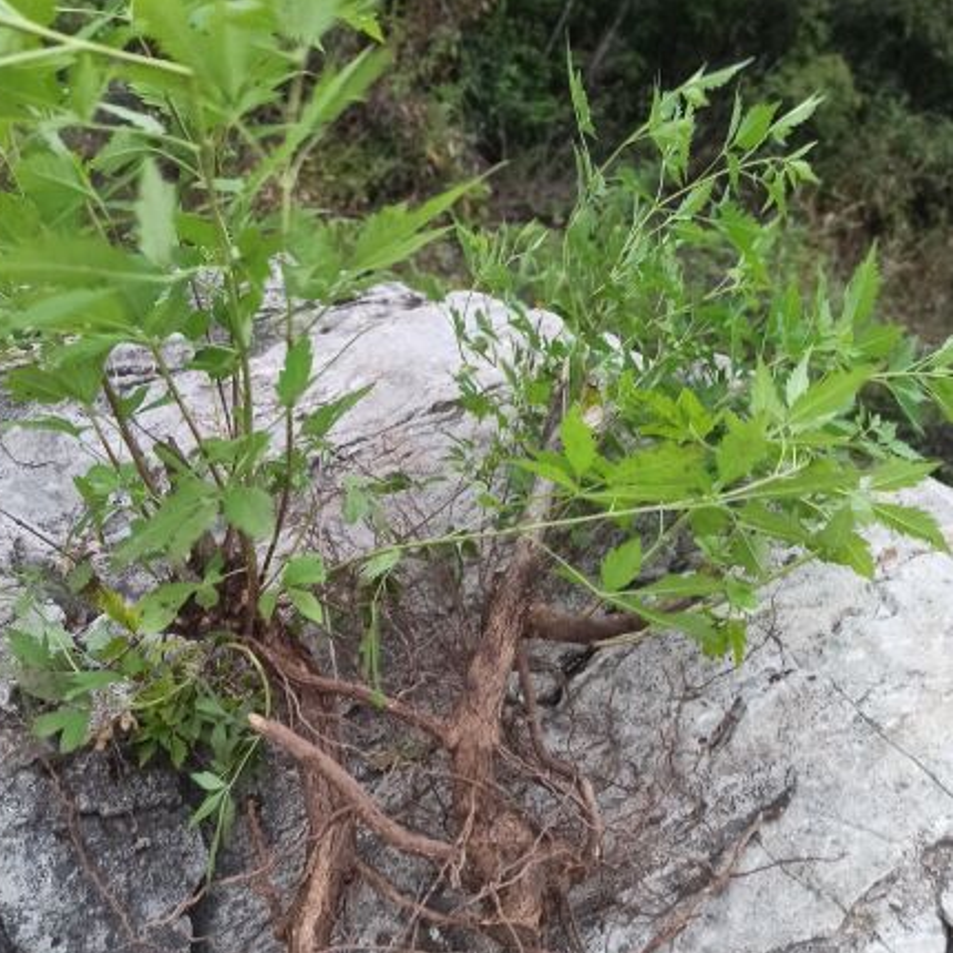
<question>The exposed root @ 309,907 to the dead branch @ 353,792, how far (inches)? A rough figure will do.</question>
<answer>3</answer>
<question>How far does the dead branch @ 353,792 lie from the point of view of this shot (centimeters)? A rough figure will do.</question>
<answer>94</answer>
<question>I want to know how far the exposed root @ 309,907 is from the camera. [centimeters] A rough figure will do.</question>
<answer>95</answer>
